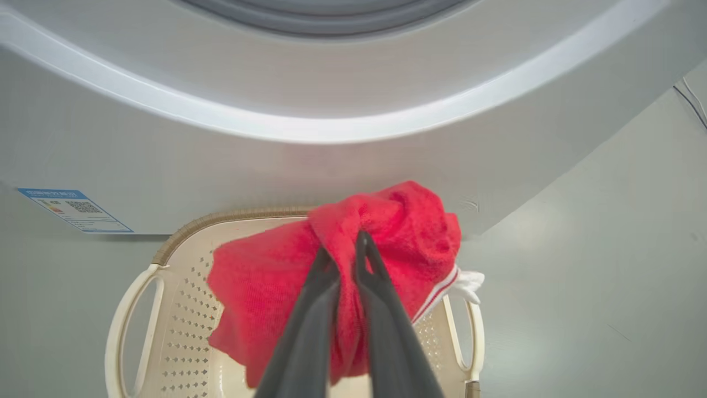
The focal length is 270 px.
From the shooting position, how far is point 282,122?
20.7 cm

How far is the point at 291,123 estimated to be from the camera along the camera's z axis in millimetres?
209
